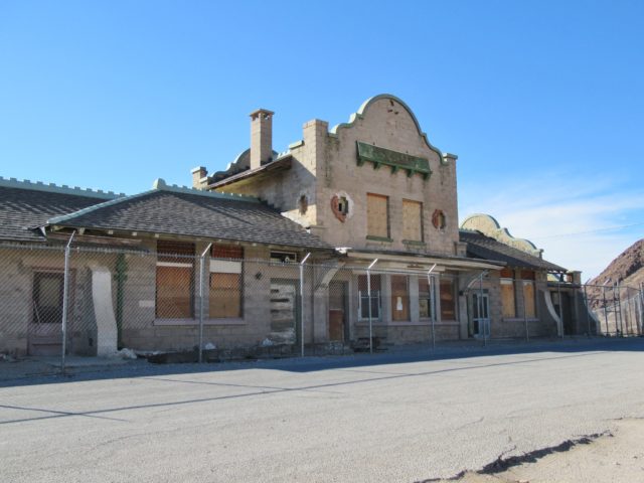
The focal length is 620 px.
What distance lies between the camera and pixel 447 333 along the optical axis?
24.9 metres

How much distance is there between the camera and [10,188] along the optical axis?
694 inches

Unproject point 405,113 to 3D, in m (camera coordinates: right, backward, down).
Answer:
(3.31, -24.56, -5.12)

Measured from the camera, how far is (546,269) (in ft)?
95.2

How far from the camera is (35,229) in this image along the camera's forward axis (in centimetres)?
1523

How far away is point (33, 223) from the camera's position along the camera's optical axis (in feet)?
50.6

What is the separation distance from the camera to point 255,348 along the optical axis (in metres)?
15.9

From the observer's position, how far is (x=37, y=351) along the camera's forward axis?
50.4 feet

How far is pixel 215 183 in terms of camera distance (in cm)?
2577

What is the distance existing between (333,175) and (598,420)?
604 inches

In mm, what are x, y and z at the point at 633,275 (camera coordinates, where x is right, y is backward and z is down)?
(31395, -62031, 3398)

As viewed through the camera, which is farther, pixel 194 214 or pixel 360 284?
pixel 360 284

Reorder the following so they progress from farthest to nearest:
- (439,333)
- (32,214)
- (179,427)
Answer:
1. (439,333)
2. (32,214)
3. (179,427)

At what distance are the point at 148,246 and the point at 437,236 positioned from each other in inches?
493

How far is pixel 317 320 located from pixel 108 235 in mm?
7795

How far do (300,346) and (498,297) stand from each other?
1357 cm

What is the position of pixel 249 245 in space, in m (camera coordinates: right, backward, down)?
(-2.17, -18.34, 0.10)

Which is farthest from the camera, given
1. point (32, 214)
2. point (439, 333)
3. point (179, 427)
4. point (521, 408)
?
point (439, 333)

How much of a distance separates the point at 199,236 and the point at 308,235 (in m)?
4.72

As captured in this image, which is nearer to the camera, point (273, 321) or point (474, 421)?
point (474, 421)

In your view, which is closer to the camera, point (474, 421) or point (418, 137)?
point (474, 421)

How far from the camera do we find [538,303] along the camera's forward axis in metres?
29.8

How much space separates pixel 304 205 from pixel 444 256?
5844mm
